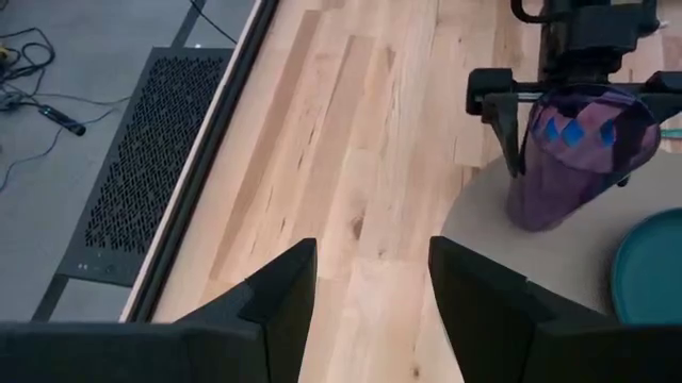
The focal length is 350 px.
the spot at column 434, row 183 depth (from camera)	17.6 in
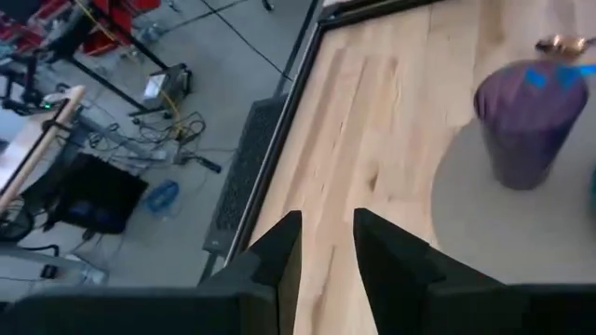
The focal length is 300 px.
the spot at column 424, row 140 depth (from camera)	20.0 in
